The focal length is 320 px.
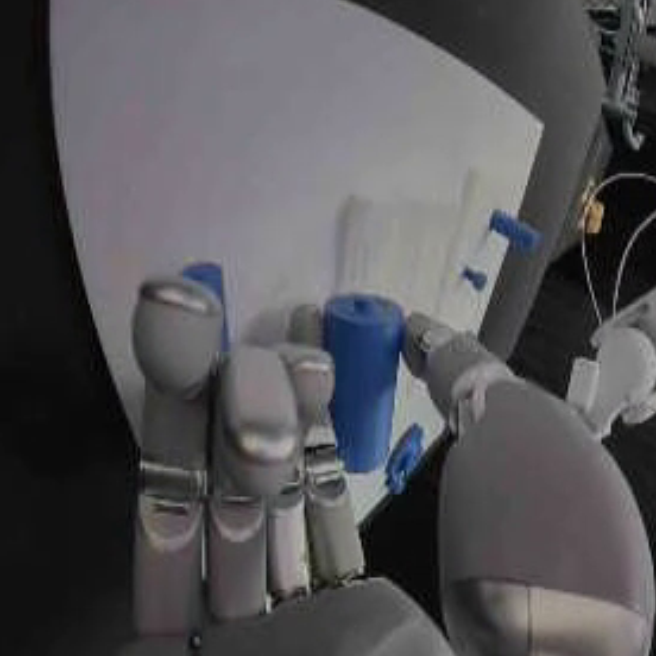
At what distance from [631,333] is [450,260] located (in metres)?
0.260

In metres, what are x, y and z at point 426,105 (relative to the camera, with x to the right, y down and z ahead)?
(0.050, -0.098, 0.155)

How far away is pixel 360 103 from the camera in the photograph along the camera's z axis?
0.129 m

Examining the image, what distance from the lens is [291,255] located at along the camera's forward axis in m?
0.139

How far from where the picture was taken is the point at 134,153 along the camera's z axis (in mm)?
82

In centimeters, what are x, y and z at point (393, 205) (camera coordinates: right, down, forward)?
(3.5, -5.4, 17.0)

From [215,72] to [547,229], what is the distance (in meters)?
0.558

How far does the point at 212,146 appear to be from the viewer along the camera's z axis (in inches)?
3.86

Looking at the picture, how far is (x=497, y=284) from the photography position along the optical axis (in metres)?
0.377

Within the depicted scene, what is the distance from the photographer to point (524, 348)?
5.025 feet

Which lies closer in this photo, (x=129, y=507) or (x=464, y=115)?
(x=129, y=507)

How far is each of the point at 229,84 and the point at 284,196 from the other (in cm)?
4.1

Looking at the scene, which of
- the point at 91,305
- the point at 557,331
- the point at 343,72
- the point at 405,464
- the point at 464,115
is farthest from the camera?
the point at 557,331

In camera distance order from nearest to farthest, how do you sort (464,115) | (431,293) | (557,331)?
1. (464,115)
2. (431,293)
3. (557,331)

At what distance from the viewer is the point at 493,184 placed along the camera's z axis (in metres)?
0.240

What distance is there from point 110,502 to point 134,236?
9.2 cm

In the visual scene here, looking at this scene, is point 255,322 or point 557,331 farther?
point 557,331

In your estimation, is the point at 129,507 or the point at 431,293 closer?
the point at 129,507

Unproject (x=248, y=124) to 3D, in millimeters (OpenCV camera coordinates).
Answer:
(-28, -56, 103)

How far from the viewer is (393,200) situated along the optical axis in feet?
0.552

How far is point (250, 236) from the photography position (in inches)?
4.80

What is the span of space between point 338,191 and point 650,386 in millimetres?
385

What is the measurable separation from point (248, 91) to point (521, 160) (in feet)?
0.915
